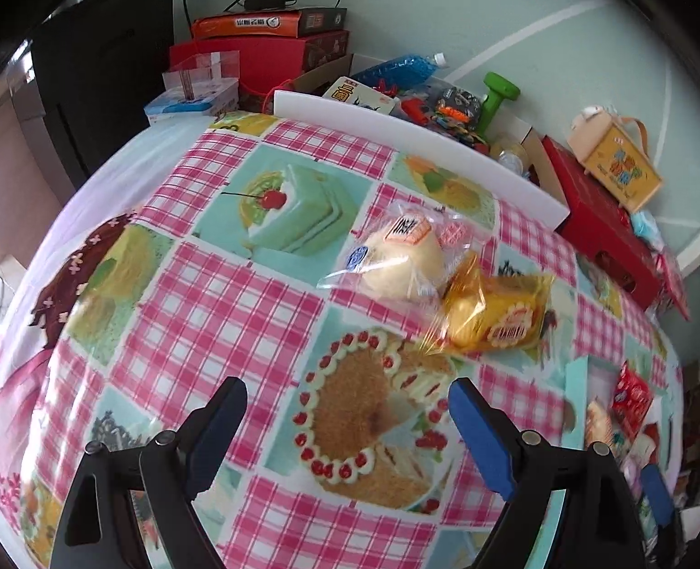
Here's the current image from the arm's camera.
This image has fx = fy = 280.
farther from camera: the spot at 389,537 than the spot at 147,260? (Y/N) N.
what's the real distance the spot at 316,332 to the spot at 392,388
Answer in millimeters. 62 millimeters.
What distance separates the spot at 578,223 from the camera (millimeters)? 318 millimeters.
